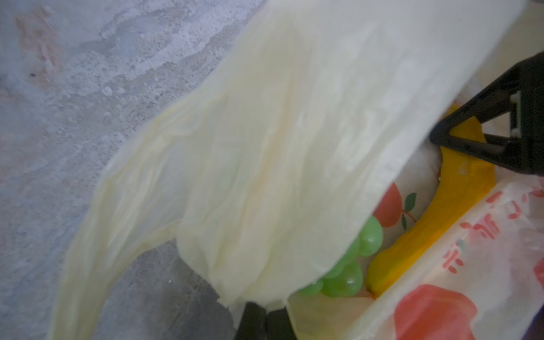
What is the depth value of the spot at (68,178)? Around 10.6 cm
What is the depth value of the spot at (56,57)? Around 11.9 cm
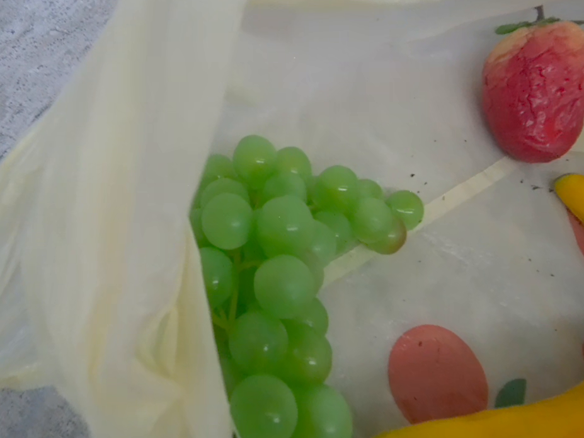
What is the depth value of the spot at (581,319)? Around 23.0 cm
What is the depth value of the spot at (96,21)? Around 23.3 cm
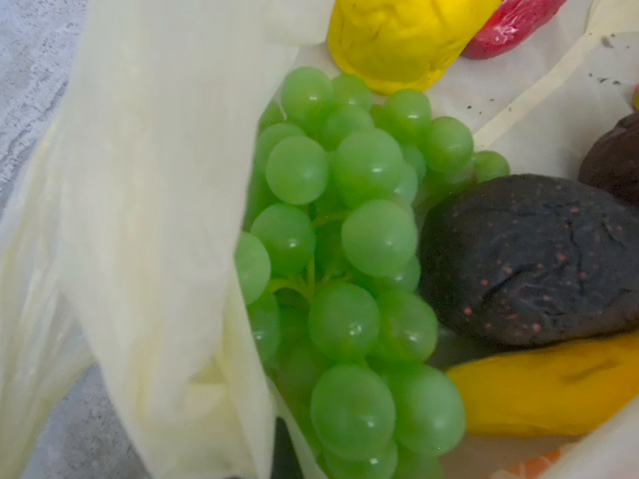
What is the depth value of the spot at (305,235)? Around 11.1 cm
What is the depth value of the spot at (493,393)? Around 13.7 cm
